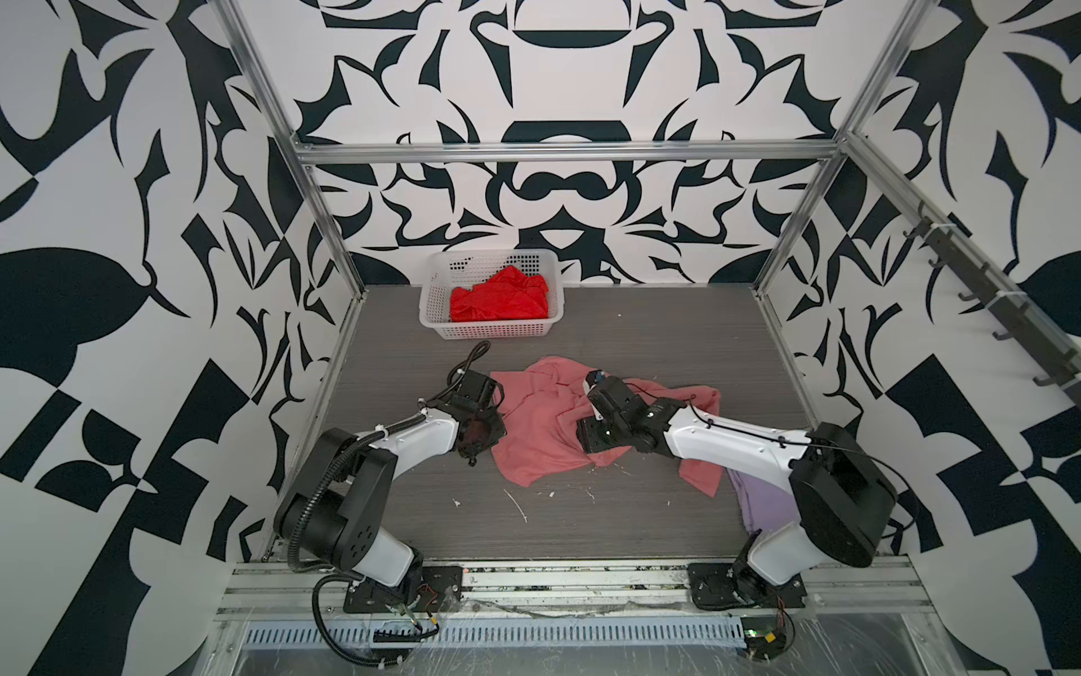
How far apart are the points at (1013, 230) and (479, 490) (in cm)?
96.6
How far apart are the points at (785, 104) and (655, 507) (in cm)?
87.3
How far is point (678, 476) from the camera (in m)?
0.877
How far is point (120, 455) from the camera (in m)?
0.574
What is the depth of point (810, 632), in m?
0.712
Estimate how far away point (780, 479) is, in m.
0.486
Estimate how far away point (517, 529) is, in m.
0.822
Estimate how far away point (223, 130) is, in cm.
76.9
